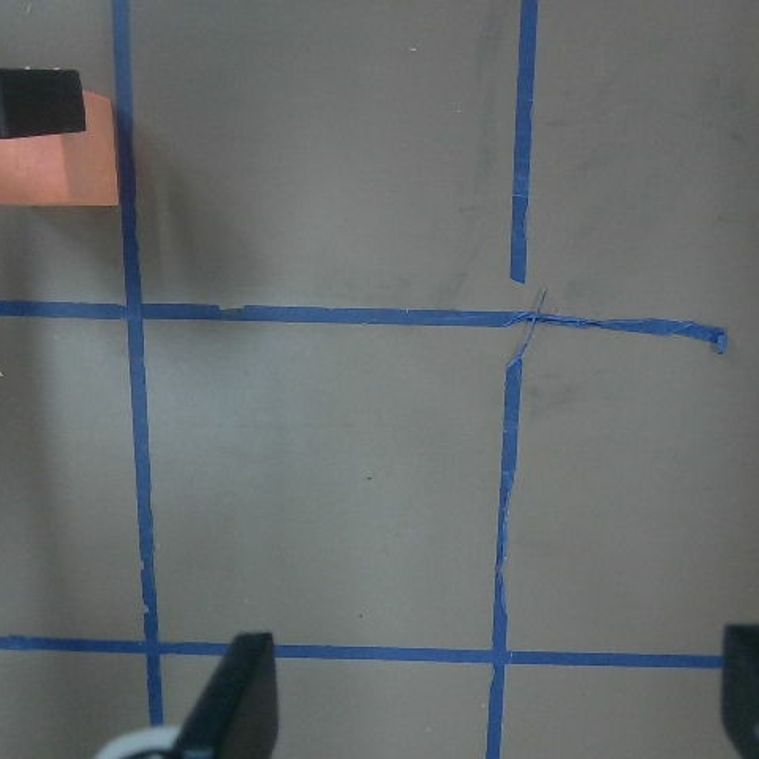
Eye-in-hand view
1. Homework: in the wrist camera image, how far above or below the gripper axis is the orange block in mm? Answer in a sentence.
In the end effector frame, the vertical misalignment between the approach axis and the orange block is 147 millimeters up.
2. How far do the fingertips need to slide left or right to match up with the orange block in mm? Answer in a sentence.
To line the gripper up with the orange block, it needs to move 222 millimeters to the left.
